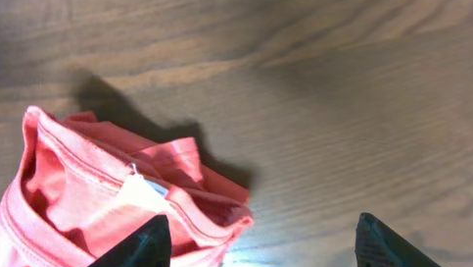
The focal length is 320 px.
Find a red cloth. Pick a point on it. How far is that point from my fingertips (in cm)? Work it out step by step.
Where the fingertips would meet: pixel (260, 240), depth ≈ 9.5 cm
Red cloth: pixel (65, 219), depth ≈ 22.6 cm
Ahead = object depth - fingertip depth = 22.6 - 9.5 = 13.1 cm
Right of the fingertips ≈ -14.1 cm
Down from the fingertips ≈ 3.4 cm
Straight-line distance = √(ahead² + right² + down²) = √(13.1² + (-14.1)² + 3.4²) = 19.5 cm
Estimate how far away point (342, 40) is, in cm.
30.7
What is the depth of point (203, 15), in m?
0.31
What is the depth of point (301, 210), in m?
0.29
